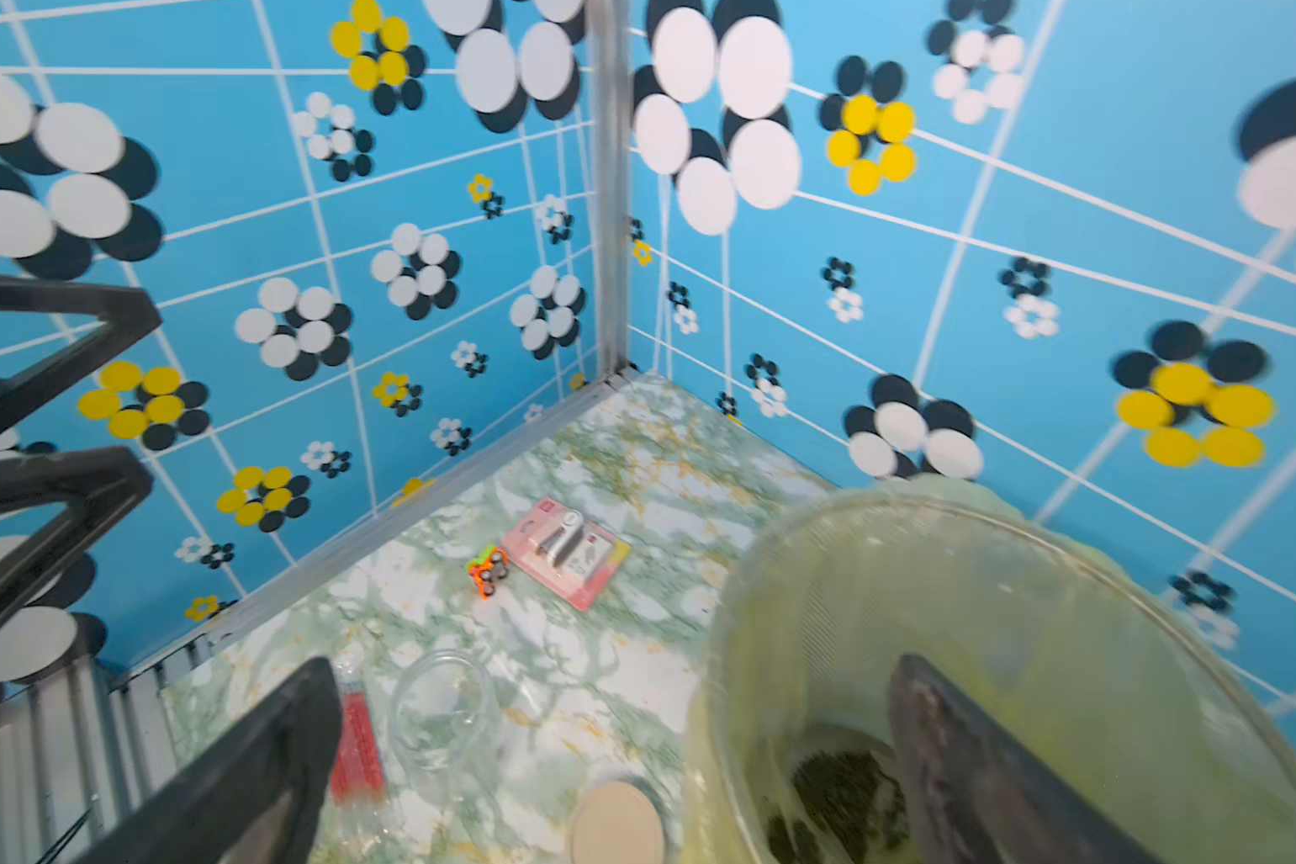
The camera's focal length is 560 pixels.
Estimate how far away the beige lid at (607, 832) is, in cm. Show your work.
Physical span ≈ 7.5 cm
Opposite edges: (568, 832), (662, 832)
Span in the image = 662 − 568 = 94 px
Depth = focal length × physical span / span in the image = 560 × 7.5 / 94 = 44.7 cm
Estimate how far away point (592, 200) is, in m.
0.808
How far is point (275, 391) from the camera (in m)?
0.614
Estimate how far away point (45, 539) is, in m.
0.141
